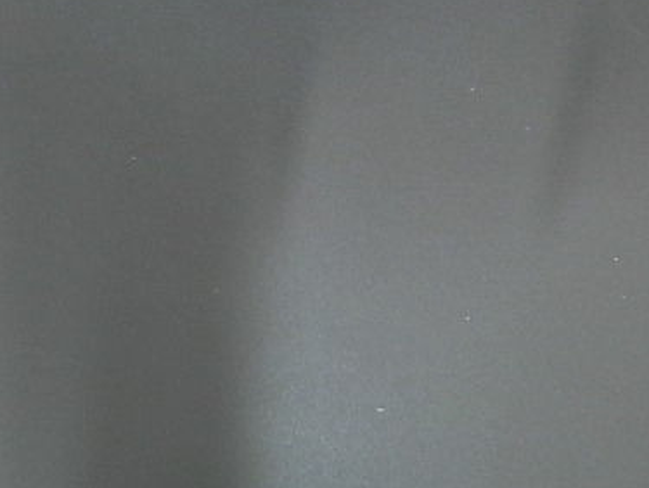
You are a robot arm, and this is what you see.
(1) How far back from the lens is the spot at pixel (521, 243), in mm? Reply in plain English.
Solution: The distance from the camera to the spot at pixel (521, 243) is 290 mm.
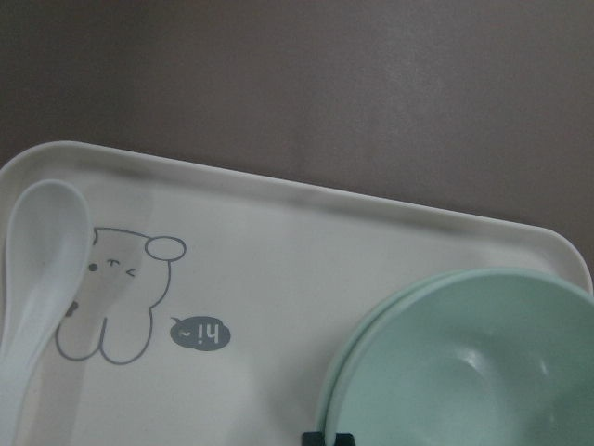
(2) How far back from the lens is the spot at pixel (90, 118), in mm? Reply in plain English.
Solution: The distance from the camera to the spot at pixel (90, 118) is 216 mm.
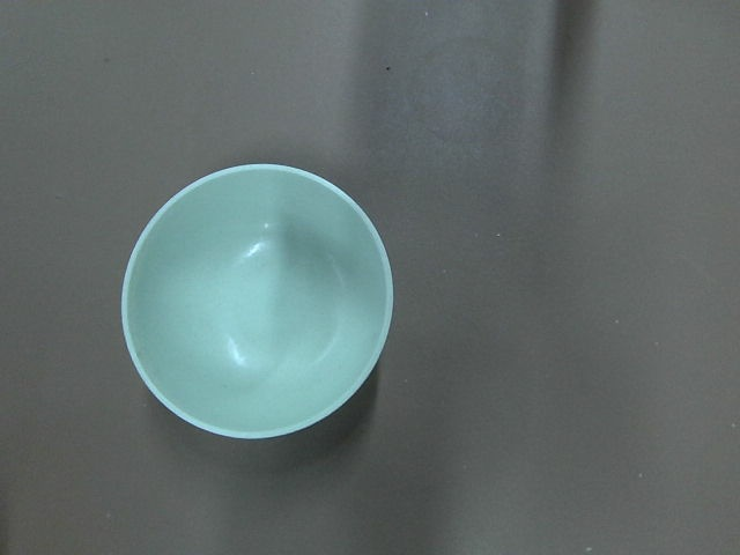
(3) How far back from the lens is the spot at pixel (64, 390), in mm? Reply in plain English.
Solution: The distance from the camera to the spot at pixel (64, 390) is 315 mm.
